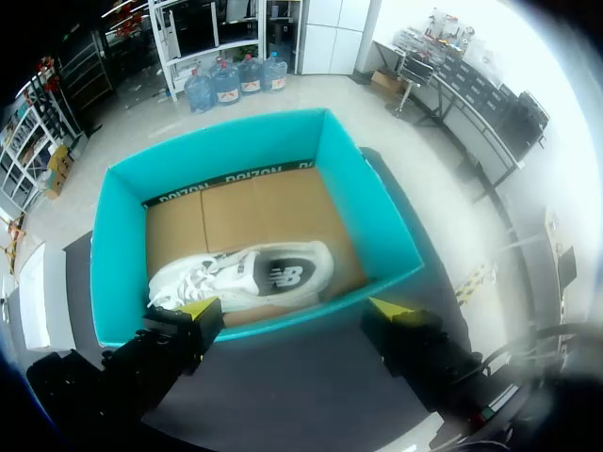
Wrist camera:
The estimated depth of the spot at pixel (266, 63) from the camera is 153.5 cm.
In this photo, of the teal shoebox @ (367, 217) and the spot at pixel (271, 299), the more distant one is the teal shoebox @ (367, 217).
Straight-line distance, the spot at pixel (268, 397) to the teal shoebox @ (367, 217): 33.8 cm.
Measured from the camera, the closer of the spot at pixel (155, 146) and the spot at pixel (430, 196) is the spot at pixel (155, 146).
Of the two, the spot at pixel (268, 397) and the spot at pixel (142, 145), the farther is the spot at pixel (142, 145).
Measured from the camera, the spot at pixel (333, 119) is 28.7 cm away.
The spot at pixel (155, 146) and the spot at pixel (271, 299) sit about 28.8 cm from each other.
